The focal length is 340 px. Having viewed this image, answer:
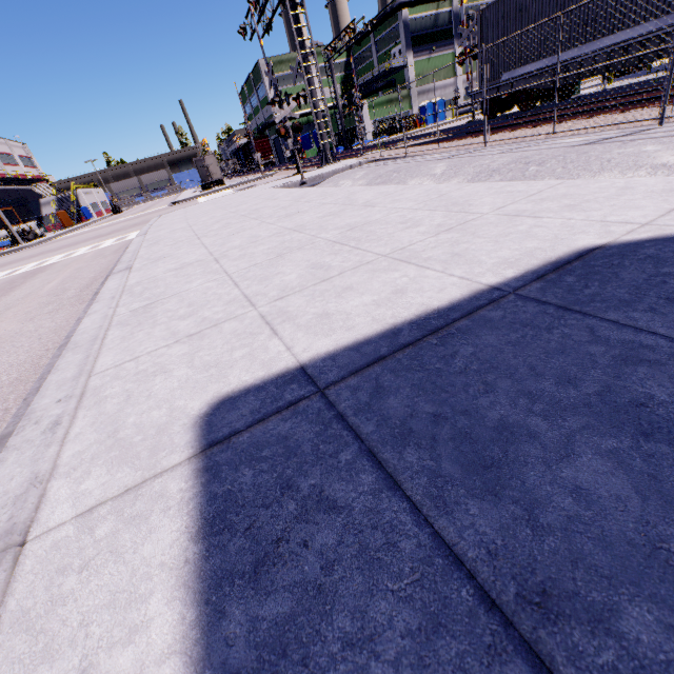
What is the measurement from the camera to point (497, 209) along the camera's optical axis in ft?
11.4

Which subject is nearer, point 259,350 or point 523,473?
point 523,473

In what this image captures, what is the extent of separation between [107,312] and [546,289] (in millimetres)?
4056

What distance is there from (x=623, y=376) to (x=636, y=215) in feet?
6.47

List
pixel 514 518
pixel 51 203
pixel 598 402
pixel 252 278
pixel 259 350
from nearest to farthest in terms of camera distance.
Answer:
pixel 514 518
pixel 598 402
pixel 259 350
pixel 252 278
pixel 51 203

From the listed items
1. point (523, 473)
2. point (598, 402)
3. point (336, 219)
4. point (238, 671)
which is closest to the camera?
point (238, 671)

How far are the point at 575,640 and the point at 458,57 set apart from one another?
1094 inches

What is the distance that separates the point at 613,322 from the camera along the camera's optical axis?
4.94ft

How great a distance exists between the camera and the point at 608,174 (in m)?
4.67

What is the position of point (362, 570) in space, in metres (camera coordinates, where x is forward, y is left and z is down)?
(0.90, -0.07, 0.62)

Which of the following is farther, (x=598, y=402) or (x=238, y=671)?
(x=598, y=402)

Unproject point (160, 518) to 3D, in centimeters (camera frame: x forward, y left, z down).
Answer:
(120, 63, 65)

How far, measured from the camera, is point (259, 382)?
5.87 ft

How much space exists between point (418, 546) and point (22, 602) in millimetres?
1241

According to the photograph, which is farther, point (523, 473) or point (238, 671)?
point (523, 473)

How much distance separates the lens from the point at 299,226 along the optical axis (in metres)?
5.30

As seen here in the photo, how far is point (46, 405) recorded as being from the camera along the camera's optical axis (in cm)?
211

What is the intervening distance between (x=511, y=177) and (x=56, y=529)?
7.31m

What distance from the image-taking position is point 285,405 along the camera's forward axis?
1569 mm

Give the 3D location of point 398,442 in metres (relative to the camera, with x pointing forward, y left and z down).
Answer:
(1.23, -0.22, 0.39)

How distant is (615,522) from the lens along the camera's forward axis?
0.85 meters

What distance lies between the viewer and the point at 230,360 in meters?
2.08

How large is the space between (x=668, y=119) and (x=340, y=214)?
240 inches
